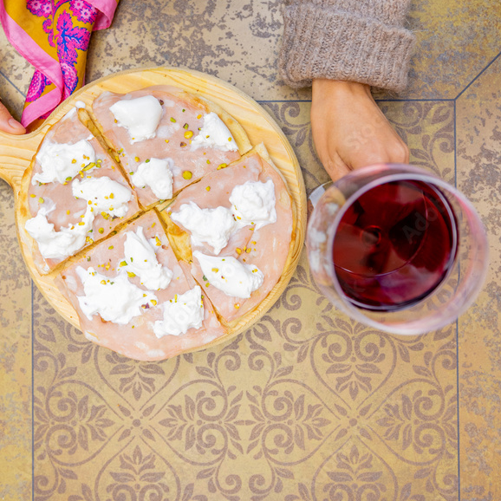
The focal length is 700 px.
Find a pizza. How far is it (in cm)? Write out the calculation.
Position in the image: (156, 220)
Opposite edges: (68, 113), (244, 322)
Span in the image = sqrt((244 - 68)^2 + (322 - 113)^2) = 273 px
Real span: about 23.5 cm
Distance = focal length * real span / span in the image = 700 * 23.5 / 273 = 60.3 cm
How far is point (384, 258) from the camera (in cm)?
51.4
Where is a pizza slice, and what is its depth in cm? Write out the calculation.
Position in the image: (139, 295)
Opposite edges: (84, 255), (205, 343)
Span in the image = sqrt((205 - 84)^2 + (343 - 255)^2) = 150 px
Real span: about 12.8 cm
Distance = focal length * real span / span in the image = 700 * 12.8 / 150 = 59.7 cm
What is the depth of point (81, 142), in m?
0.60
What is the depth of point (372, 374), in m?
0.63
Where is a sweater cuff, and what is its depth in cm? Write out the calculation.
Position in the image: (341, 48)
Opposite edges: (283, 40), (407, 59)
Span in the image = sqrt((407 - 283)^2 + (59 - 40)^2) = 125 px
Real span: about 10.4 cm
Distance = focal length * real span / span in the image = 700 * 10.4 / 125 = 58.2 cm
